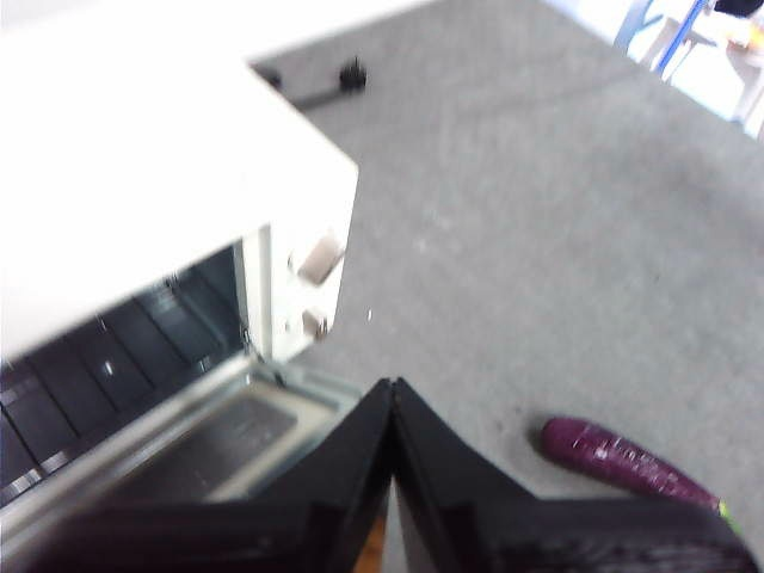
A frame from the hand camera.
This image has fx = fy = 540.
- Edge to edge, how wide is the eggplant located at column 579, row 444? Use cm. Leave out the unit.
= 3.5
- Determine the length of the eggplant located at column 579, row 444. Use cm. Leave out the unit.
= 15.5
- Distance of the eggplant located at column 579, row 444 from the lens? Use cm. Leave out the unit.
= 44.7
